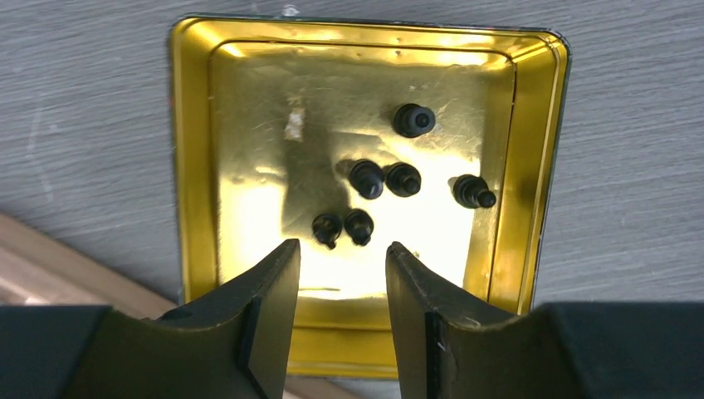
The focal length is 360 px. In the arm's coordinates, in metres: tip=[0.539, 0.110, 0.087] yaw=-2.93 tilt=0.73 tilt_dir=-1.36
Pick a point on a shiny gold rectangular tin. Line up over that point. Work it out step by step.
Shiny gold rectangular tin: at (189, 150)
Spot straight below the gripper: (342, 218)
Gap right in the picture ≈ -0.072 m
Gap up in the picture ≈ 0.040 m
Picture right, in the arm's axes = (cos(yaw), sin(yaw)) = (cos(-2.93), sin(-2.93)) = (-0.978, -0.210)
Picture up, in the arm's axes = (-sin(yaw), cos(yaw)) = (0.210, -0.978)
Move = gap right · picture right + gap up · picture up = -0.072 · (-0.978, -0.210) + 0.040 · (0.210, -0.978) = (0.079, -0.024) m
New position = tip + move = (0.539, 0.110) + (0.079, -0.024) = (0.618, 0.086) m
Length of the move = √(0.079² + (-0.024)²) = 0.083 m
Lined up to begin with (within 0.02 m)? 0.083 ≥ 0.02, so no
